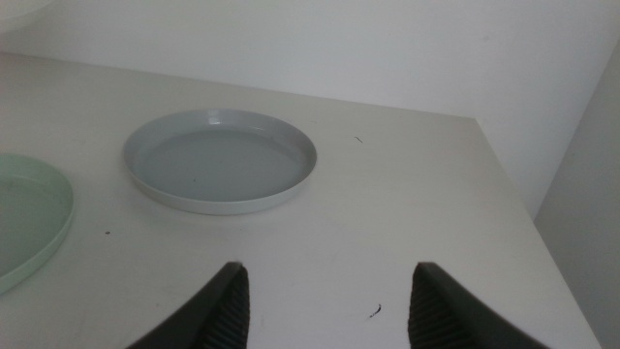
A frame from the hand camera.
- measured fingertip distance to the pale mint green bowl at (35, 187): 35.4 centimetres
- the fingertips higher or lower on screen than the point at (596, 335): higher
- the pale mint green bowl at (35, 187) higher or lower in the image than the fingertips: higher
